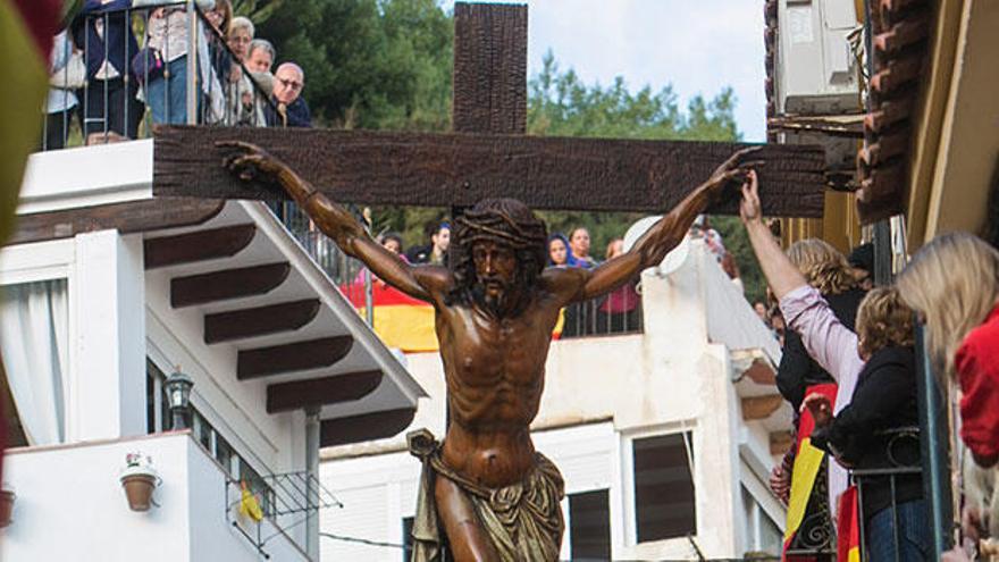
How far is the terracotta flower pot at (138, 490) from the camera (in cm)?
2106.2
